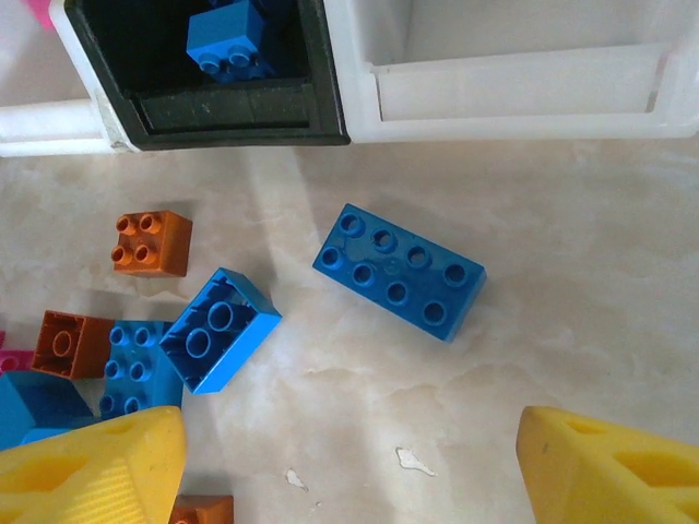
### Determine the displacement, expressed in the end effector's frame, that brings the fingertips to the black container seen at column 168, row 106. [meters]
0.086 m left; 0.053 m up; 0.149 m forward

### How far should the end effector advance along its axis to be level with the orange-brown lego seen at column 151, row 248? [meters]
about 0.128 m

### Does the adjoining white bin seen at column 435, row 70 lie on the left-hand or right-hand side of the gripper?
right

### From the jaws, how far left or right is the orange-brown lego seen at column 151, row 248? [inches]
3.9 in left

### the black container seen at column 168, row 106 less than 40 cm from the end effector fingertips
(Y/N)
Y

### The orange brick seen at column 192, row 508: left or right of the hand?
left

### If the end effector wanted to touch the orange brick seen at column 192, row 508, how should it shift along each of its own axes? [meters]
0.066 m left; 0.096 m down; 0.048 m forward

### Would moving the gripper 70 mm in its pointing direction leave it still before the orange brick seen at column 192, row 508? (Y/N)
N

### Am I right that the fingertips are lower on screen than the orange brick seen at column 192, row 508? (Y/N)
N

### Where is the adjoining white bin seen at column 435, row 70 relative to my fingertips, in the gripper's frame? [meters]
0.031 m right; 0.069 m up; 0.100 m forward

